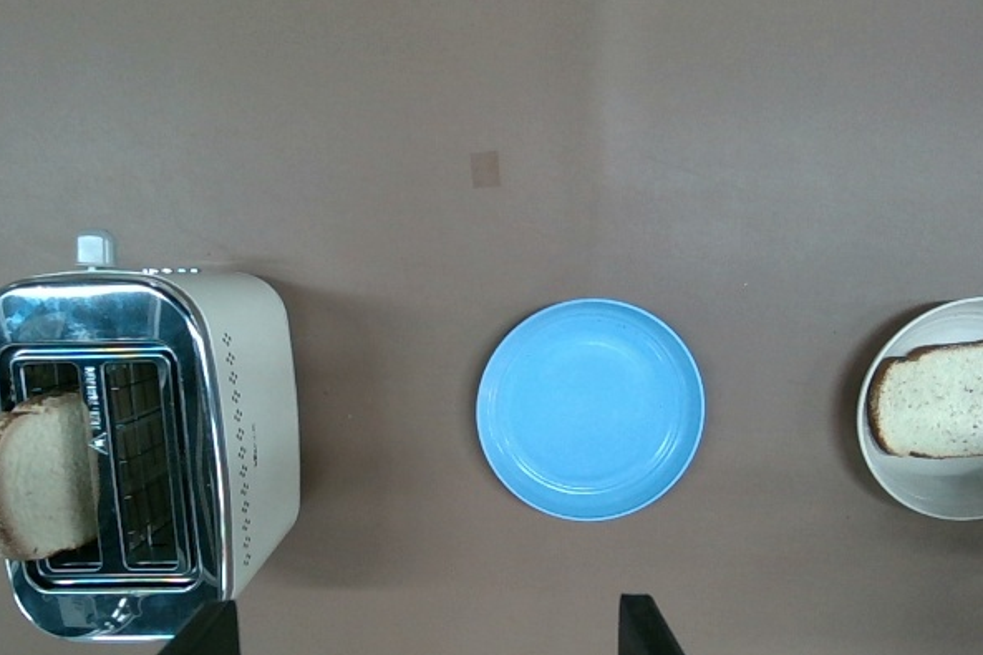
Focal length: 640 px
<question>Measure the gap from the fingertips to the toaster @ (x=138, y=436).</question>
<answer>13.8 in</answer>
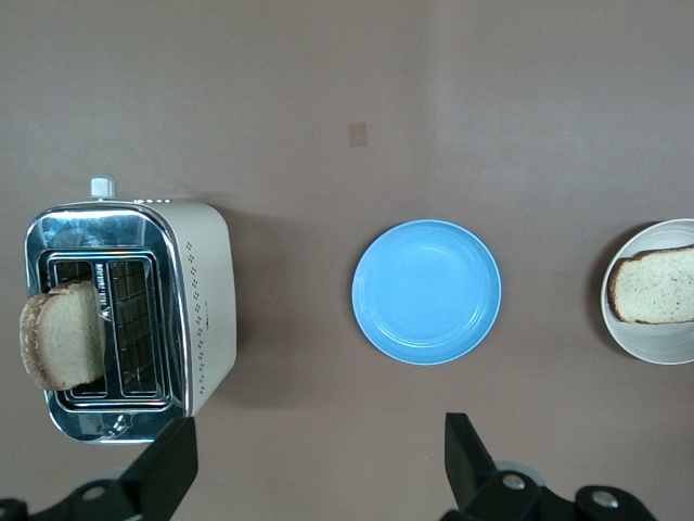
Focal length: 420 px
<question>Measure the gap from the fingertips to the toaster @ (x=131, y=315).</question>
<answer>14.1 in</answer>
